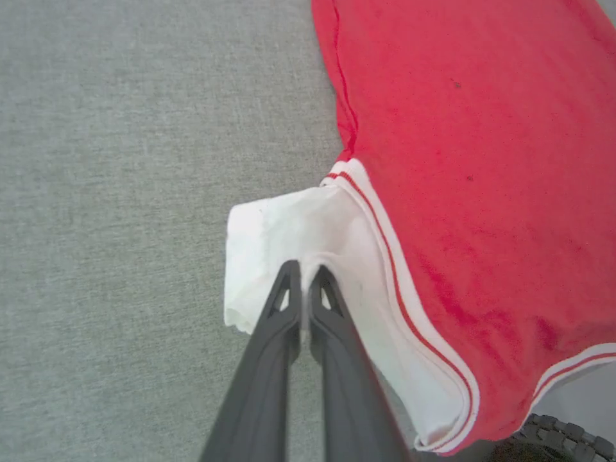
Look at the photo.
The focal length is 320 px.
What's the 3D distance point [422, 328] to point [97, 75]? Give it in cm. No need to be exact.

Around 20 cm, point to point.

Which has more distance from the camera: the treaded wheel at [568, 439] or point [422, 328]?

The more distant is the treaded wheel at [568, 439].

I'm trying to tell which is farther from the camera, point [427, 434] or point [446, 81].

It's point [446, 81].

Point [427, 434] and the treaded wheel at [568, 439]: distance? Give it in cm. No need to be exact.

Around 42 cm, point to point.

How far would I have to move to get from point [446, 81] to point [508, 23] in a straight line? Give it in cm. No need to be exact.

Straight line: 10 cm.

